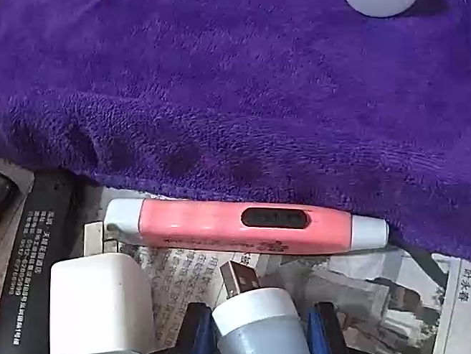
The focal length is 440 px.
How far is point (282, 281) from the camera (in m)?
0.136
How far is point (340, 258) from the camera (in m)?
0.137
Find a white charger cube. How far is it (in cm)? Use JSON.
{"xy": [98, 319], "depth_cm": 10.6}
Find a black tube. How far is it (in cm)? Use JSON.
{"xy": [34, 283], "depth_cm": 12.9}
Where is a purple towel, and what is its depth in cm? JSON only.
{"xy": [216, 39], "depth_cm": 18.7}
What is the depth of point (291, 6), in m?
0.195
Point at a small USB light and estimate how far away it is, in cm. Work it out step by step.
Position in the image: (259, 337)
Edges: (218, 332), (296, 310)
Apparent span = sqrt((296 - 218)^2 + (332 - 310)^2) = 81 px
Actual span: about 2.1 cm
Depth = focal length * actual span / apparent span = 440 * 2.1 / 81 = 11.4 cm
